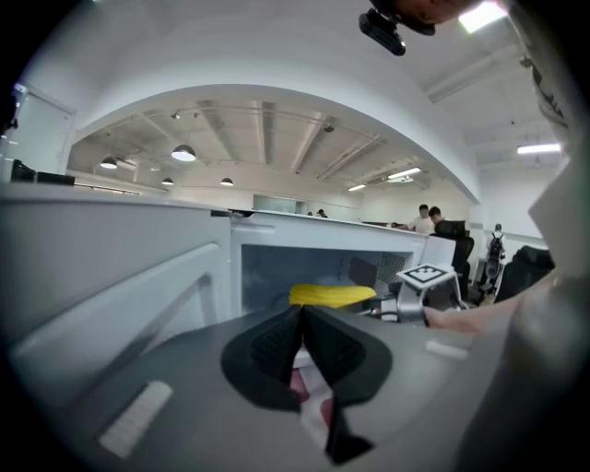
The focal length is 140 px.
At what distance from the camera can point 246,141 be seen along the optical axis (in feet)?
11.76

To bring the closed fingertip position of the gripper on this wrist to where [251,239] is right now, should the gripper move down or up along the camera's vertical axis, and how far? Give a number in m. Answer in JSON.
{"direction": "up", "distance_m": 0.050}

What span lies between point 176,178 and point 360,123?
6337mm

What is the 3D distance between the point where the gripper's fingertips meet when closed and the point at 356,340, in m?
0.06

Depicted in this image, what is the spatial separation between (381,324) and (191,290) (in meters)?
0.11

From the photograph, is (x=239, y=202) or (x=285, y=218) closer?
(x=285, y=218)

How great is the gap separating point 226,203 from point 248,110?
3403mm

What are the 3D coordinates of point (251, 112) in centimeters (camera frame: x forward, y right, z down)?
(239.2, -101.0, -272.0)

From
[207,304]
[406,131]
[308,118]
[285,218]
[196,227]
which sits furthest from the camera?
[308,118]

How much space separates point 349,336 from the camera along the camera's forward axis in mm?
60

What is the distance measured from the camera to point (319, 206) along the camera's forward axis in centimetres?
567.0

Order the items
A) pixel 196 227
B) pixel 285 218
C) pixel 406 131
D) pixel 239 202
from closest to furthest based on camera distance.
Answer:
1. pixel 196 227
2. pixel 285 218
3. pixel 406 131
4. pixel 239 202

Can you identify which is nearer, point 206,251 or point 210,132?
point 206,251

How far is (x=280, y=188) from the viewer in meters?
5.27

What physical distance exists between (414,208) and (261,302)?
18.027 ft

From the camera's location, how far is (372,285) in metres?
0.30

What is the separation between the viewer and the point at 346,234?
16.2cm

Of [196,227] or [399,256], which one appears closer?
[196,227]

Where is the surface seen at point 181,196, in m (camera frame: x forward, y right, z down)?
(4.438, -4.549, -1.546)

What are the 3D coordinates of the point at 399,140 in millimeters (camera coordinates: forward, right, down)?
(1240, 1221, -1140)

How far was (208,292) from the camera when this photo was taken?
0.08 meters

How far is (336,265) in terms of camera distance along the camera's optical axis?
0.45 m

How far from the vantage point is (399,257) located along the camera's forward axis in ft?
0.77

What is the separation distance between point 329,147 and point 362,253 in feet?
13.68

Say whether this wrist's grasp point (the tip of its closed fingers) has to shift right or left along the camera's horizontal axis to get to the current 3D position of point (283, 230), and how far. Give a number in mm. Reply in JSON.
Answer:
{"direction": "left", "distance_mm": 22}

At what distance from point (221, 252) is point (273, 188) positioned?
5.51 metres

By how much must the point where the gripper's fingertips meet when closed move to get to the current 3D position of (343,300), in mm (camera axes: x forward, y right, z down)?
(97, 67, 51)
